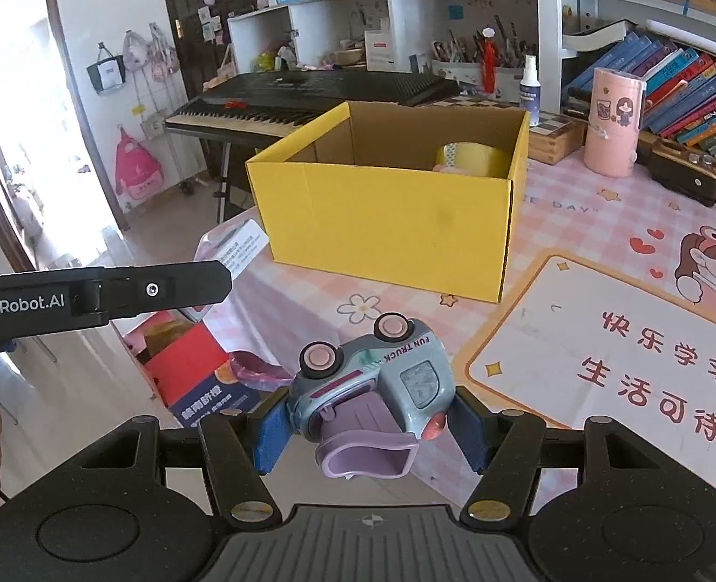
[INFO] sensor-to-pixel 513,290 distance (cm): 34
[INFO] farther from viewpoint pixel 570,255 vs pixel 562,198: pixel 562,198
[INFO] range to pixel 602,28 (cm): 49
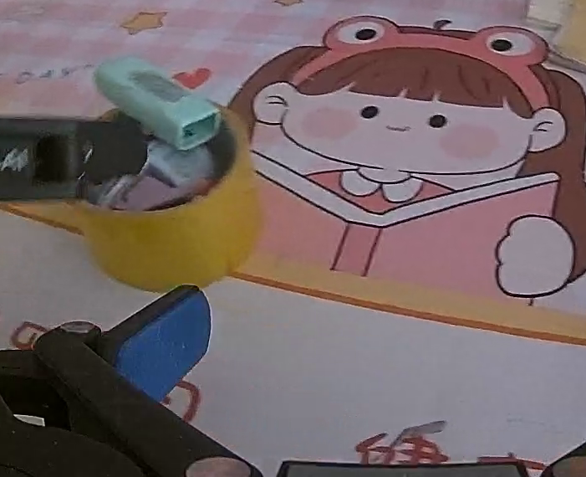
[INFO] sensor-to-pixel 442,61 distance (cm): 35
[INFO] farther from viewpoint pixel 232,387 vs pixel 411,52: pixel 411,52
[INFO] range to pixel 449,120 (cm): 31
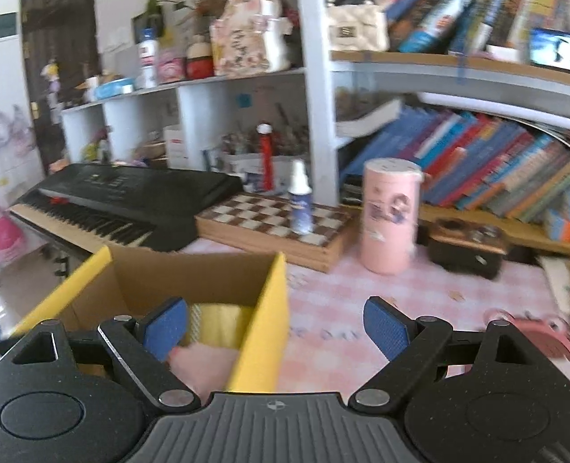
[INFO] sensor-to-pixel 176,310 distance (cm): 11
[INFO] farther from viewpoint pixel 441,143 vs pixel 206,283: pixel 441,143
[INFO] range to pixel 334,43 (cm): 50
